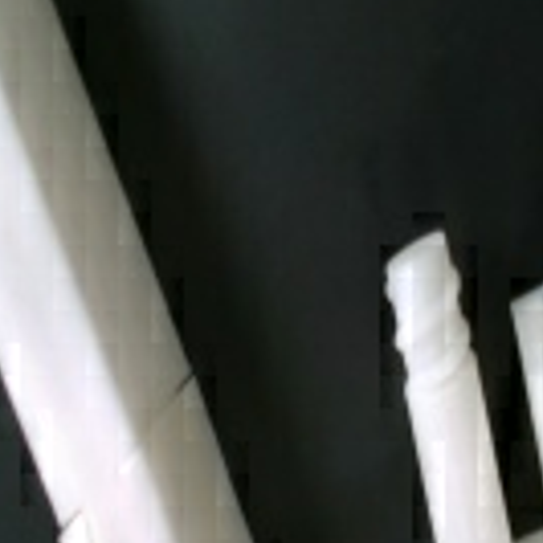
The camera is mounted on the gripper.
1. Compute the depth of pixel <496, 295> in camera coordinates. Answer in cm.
13.9 cm
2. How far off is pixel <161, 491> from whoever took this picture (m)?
0.132 m
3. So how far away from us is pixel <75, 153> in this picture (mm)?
144 mm
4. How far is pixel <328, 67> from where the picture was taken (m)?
0.143 m
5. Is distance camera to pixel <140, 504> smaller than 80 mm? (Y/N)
N
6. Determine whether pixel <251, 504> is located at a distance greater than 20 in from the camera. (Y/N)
N
